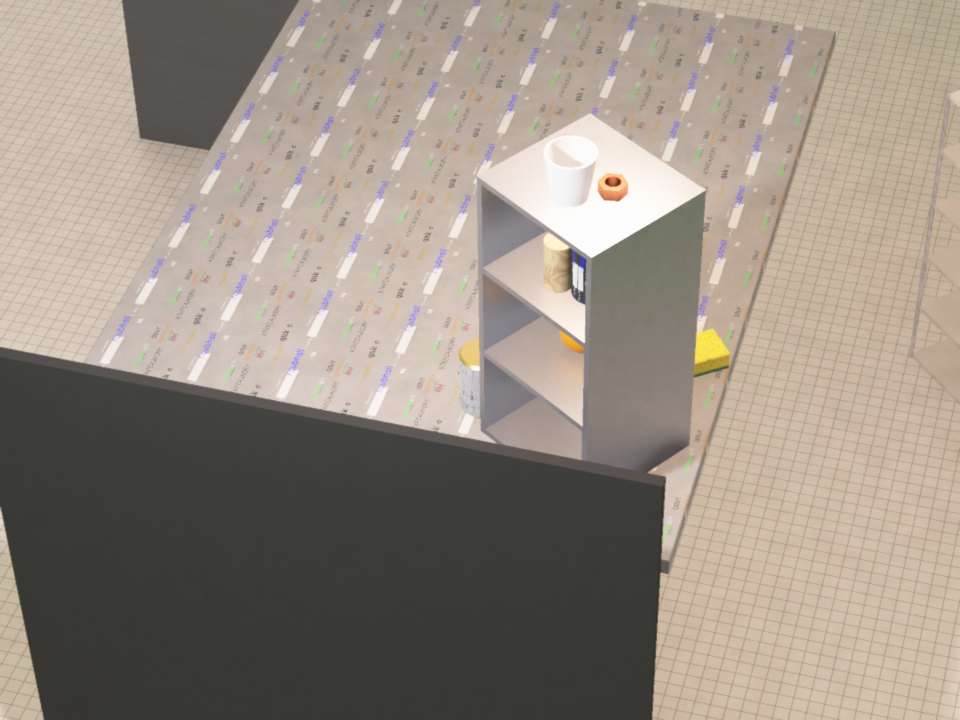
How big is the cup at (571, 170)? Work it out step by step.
Physical size: about 10.1 cm
Opposite edges: (571, 136), (571, 207)
Apparent size = 207 - 136 = 71 px
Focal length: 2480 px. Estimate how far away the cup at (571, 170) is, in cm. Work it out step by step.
Depth = focal length * physical size / apparent size = 2480 * 10.1 / 71 = 352.8 cm
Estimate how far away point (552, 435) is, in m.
3.895
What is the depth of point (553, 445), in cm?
387.8
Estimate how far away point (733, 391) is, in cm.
506.1
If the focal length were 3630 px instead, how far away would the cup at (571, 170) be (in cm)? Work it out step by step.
Depth = focal length * physical size / apparent size = 3630 * 10.1 / 71 = 516.4 cm
